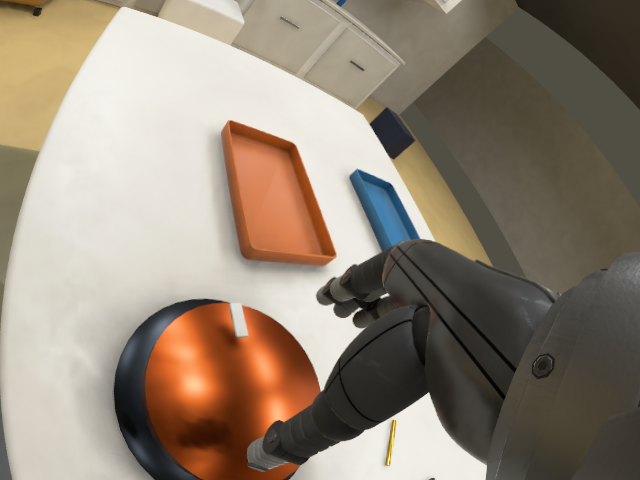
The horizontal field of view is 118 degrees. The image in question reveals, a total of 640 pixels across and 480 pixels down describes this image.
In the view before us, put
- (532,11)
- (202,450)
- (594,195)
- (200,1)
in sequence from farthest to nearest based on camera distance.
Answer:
1. (594,195)
2. (532,11)
3. (200,1)
4. (202,450)

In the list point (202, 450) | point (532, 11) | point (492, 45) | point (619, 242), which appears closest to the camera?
point (202, 450)

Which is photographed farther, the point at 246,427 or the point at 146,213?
the point at 146,213

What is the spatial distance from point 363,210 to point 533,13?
5635 mm

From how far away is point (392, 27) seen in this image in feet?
12.148

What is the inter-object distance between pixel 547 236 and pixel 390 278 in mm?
7578

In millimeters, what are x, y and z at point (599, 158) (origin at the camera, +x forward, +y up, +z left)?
(4806, 1816, -6229)

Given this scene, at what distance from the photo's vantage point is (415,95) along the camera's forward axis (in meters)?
5.012

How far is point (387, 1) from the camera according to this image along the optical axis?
130.20 inches

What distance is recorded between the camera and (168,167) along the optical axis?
329mm

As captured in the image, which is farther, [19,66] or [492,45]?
[492,45]

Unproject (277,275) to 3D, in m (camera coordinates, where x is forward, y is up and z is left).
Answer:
(0.352, -0.040, 0.048)

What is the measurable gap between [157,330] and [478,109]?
9006mm

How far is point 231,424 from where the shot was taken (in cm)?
16.6

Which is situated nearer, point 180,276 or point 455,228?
point 180,276

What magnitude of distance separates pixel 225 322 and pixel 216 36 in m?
2.357

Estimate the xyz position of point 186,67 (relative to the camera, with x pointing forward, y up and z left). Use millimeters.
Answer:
(467, 311, 240)

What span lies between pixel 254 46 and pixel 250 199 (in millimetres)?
2855

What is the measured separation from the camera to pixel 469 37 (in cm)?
404.2

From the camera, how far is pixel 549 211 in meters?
5.720

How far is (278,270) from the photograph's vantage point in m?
0.357

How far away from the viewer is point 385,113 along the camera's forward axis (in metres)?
3.434

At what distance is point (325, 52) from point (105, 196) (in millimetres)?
3202
